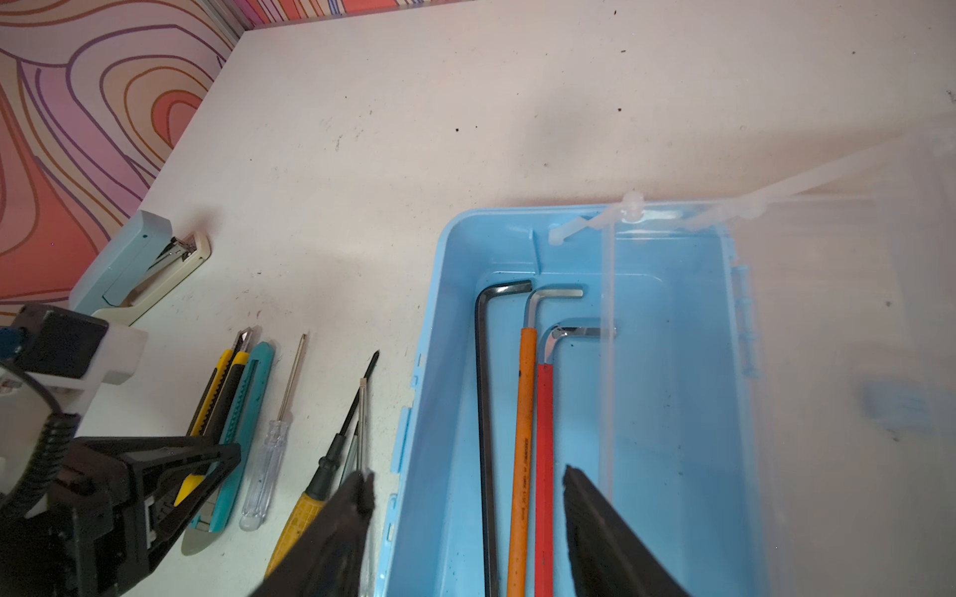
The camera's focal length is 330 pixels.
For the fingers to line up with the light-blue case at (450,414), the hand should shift 0.4 cm left.
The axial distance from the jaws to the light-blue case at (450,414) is 10.7 cm.
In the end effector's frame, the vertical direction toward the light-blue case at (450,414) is down.
